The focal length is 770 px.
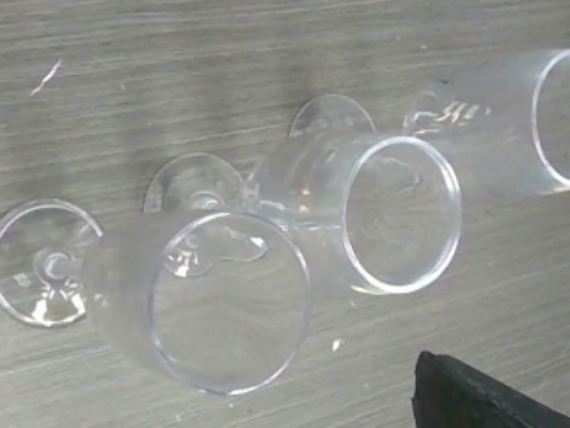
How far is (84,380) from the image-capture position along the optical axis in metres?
0.406

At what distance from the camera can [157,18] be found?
42.9 cm

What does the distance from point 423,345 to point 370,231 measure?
26.3 centimetres

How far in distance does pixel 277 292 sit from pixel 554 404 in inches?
17.39

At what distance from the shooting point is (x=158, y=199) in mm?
428

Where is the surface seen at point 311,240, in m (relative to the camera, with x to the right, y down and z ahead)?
(0.009, 0.010, 0.290)

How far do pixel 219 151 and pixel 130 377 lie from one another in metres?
0.139

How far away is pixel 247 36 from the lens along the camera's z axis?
0.459m

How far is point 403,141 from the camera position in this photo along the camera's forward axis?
29.2cm

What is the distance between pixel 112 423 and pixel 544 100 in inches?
10.72

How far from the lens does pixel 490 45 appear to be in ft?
1.839

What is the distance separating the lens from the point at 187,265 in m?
0.212

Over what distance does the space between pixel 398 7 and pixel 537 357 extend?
0.275m

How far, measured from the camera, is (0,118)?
1.258ft

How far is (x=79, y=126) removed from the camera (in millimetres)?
405

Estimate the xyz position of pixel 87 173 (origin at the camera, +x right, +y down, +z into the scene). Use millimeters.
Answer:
(-107, -22, 408)

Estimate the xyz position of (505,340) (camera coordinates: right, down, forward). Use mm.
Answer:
(157, 92, 570)

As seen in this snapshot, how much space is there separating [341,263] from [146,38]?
0.688 feet
